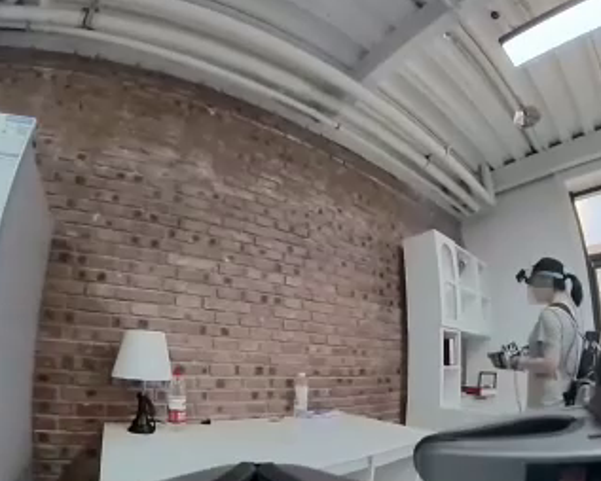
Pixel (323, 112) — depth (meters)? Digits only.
1.90
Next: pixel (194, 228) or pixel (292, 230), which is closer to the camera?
pixel (194, 228)
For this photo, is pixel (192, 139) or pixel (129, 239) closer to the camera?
pixel (129, 239)
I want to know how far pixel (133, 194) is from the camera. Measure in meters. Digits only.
1.15
